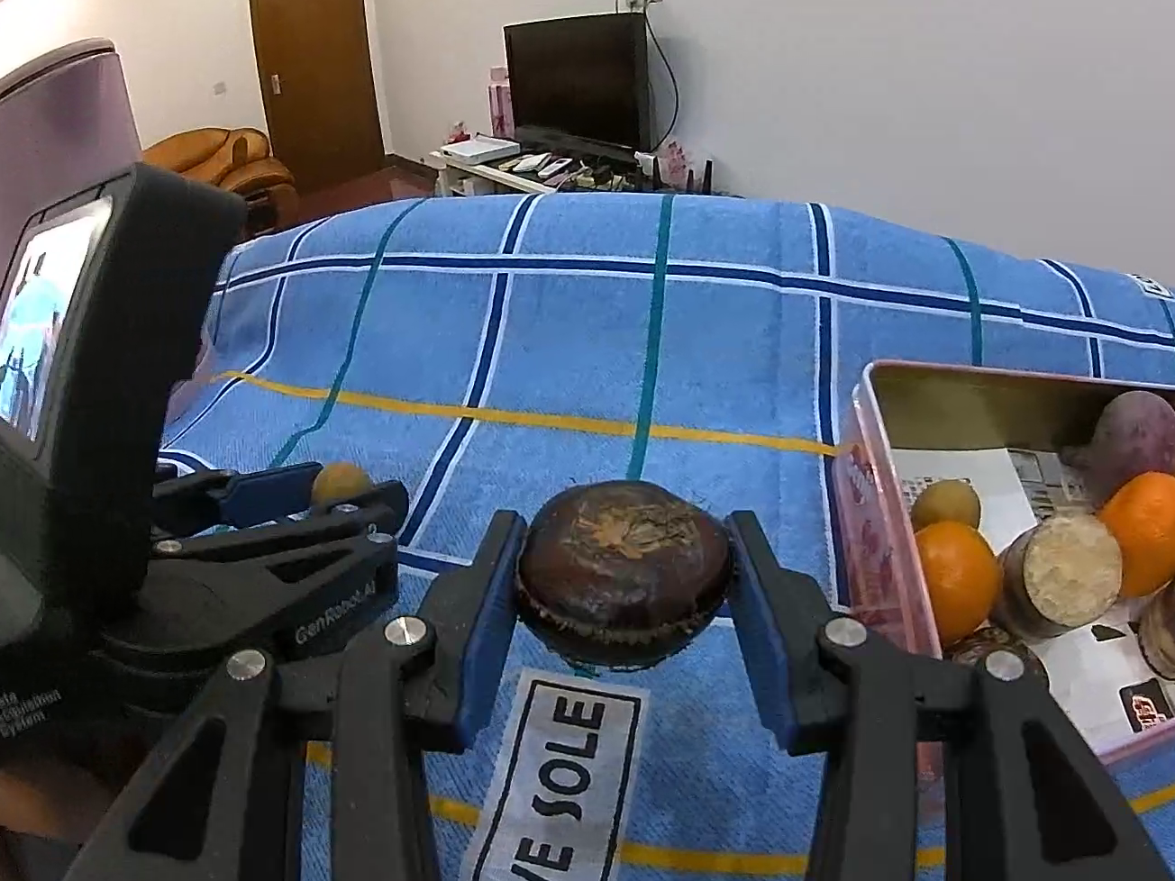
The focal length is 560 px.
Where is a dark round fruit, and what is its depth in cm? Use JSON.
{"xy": [625, 569], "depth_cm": 9.2}
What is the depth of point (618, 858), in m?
0.097
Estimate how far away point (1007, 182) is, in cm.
88.9
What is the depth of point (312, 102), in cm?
327.1
